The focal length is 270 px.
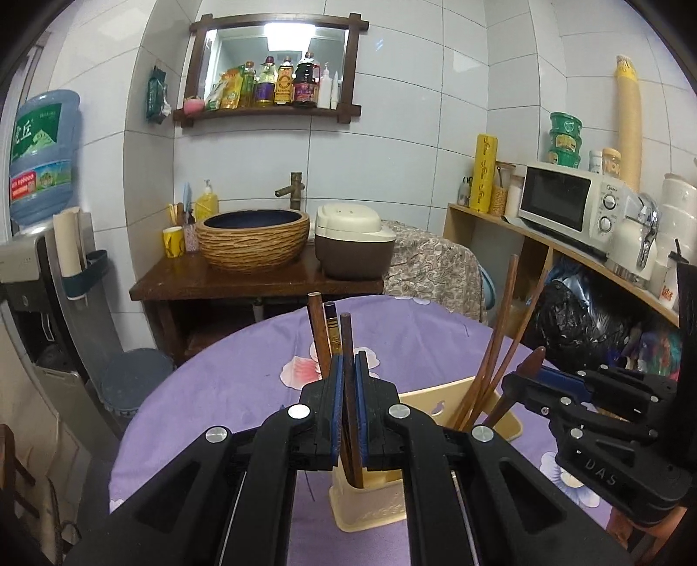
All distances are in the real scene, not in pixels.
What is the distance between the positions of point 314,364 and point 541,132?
122.6 centimetres

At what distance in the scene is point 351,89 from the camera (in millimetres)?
875

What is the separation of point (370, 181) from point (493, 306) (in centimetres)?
82.0

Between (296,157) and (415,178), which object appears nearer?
(296,157)

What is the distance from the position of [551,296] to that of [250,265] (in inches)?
35.53

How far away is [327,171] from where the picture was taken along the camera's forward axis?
1050 millimetres

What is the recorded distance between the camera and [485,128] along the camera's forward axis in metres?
1.085

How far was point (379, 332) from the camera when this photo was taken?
52.1cm

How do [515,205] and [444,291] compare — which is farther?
[515,205]

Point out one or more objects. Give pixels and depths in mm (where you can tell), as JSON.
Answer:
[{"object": "purple flowered table", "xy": [244, 383], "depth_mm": 373}, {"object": "woven basin", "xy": [253, 240], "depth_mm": 686}, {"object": "brown chopstick", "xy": [347, 340]}, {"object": "cream plastic utensil holder", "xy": [370, 501], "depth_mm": 138}, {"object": "microwave", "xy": [566, 205], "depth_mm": 657}, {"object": "rice cooker", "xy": [353, 248], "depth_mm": 698}]

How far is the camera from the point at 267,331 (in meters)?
0.486

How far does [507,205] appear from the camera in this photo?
0.962m

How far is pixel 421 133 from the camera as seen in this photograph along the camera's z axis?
1.051 m

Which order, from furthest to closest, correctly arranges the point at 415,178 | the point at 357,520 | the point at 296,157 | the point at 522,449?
the point at 415,178, the point at 296,157, the point at 522,449, the point at 357,520

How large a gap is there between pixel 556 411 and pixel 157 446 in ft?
1.346

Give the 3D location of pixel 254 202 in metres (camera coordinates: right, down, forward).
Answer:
(-0.400, -0.378, 1.034)

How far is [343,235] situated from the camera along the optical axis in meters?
0.684

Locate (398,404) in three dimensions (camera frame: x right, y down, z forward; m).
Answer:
(0.016, 0.036, 0.080)
